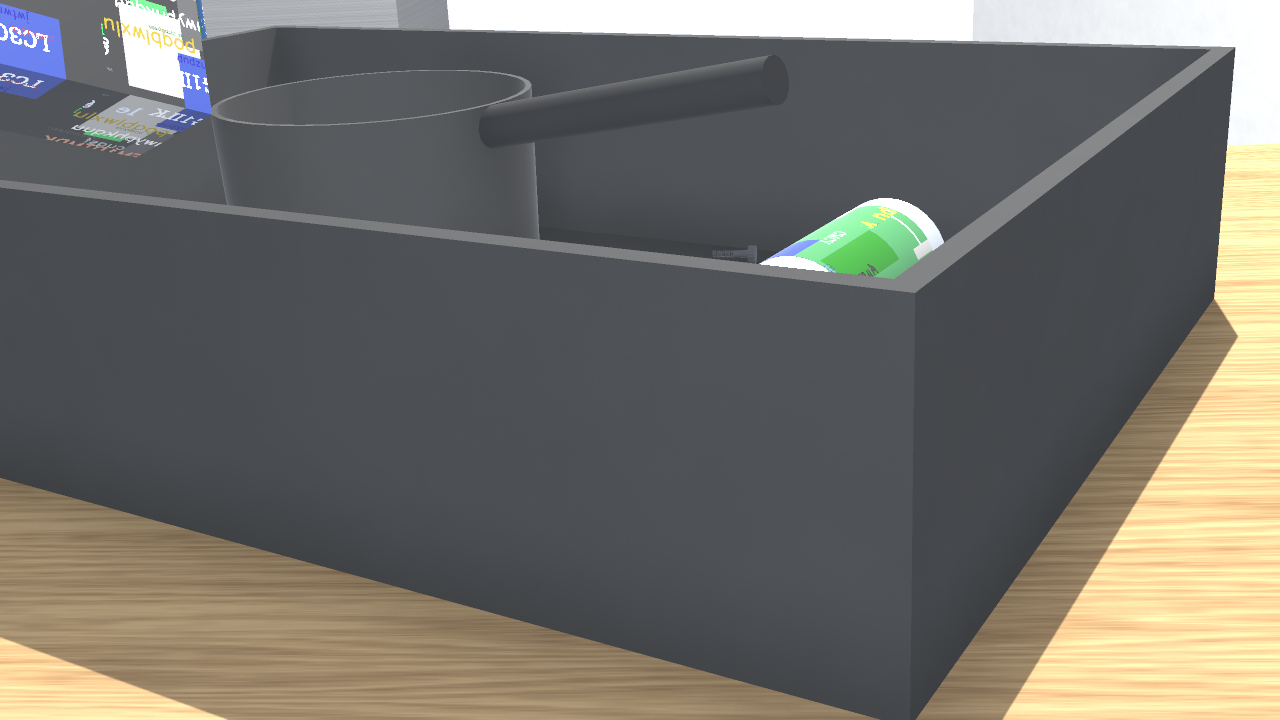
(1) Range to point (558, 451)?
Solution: ~414 millimeters.
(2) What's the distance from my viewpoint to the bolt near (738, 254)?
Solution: ~787 millimeters.
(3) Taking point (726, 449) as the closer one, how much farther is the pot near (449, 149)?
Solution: ~332 millimeters.
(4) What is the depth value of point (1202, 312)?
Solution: ~677 millimeters.
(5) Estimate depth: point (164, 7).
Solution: ~737 millimeters.
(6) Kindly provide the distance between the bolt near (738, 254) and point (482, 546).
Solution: ~377 millimeters.
